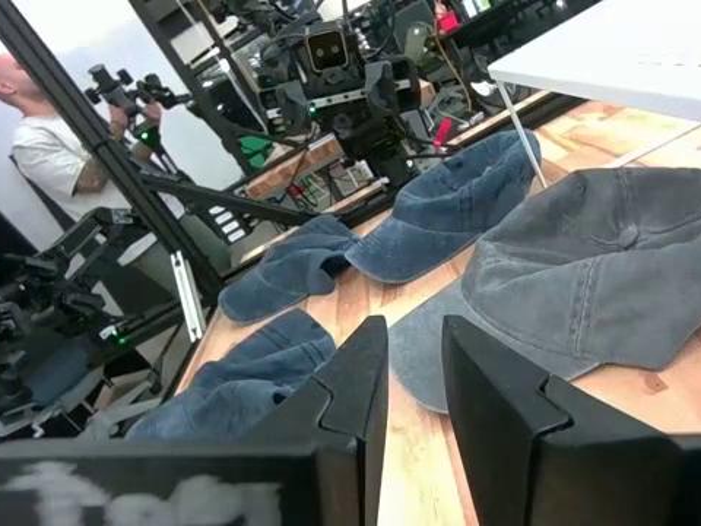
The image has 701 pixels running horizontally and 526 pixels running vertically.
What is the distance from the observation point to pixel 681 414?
0.778 feet

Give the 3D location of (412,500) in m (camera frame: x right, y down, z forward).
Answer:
(0.038, 0.144, 0.285)

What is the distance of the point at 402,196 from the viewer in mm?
574

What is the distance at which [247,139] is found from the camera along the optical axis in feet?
7.424

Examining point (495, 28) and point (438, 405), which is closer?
point (438, 405)

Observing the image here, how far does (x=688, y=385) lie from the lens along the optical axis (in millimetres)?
247

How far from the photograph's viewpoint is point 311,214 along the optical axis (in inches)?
31.57

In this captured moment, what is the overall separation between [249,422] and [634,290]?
0.287m

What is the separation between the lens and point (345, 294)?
1.901ft

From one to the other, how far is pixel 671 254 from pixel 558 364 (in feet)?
0.303

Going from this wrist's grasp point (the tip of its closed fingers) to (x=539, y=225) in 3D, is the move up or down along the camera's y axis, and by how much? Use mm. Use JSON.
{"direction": "up", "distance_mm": 48}

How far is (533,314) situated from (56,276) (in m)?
0.817

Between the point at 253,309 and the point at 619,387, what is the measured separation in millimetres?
492

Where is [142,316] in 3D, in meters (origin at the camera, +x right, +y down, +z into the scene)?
(-0.389, 0.100, 0.911)

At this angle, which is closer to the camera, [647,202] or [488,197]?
[647,202]

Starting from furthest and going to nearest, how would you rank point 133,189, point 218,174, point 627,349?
point 218,174
point 133,189
point 627,349

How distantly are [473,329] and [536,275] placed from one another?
0.226 meters

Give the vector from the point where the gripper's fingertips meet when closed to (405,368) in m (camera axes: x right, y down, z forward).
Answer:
(0.023, 0.058, 0.234)

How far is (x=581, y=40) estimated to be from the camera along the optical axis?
344 mm

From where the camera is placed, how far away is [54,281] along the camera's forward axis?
2.727ft

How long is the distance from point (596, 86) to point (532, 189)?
30.2 cm

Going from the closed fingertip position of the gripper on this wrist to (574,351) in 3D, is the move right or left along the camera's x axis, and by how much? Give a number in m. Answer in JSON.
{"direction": "right", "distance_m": 0.123}

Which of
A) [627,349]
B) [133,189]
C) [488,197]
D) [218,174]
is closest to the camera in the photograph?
[627,349]

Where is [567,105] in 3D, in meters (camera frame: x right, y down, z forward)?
(0.336, -0.243, 0.712)

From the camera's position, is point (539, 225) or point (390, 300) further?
point (390, 300)

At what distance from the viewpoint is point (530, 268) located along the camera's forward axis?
0.319m

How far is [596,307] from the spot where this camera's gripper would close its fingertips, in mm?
212
